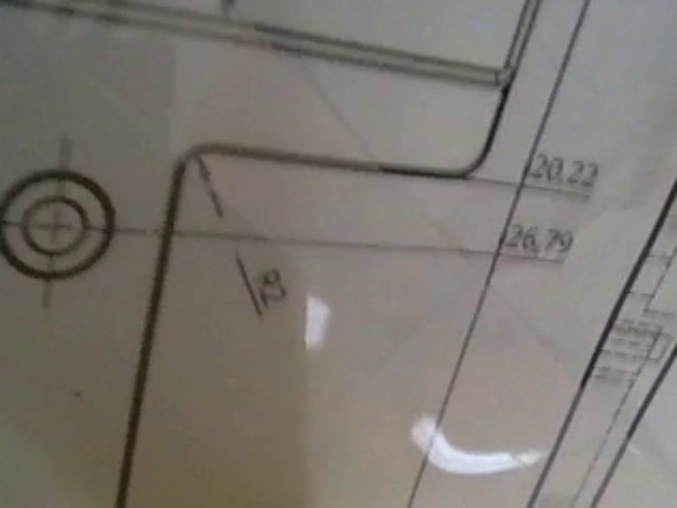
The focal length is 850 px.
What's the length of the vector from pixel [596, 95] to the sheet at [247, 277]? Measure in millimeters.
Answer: around 33 mm
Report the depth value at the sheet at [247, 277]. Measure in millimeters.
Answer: around 67 mm
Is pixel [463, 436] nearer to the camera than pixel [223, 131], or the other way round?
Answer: pixel [223, 131]
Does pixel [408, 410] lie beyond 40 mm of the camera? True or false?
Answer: true
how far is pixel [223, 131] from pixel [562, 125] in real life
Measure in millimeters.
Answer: around 30 mm
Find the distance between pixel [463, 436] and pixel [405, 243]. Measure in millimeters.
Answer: around 24 mm
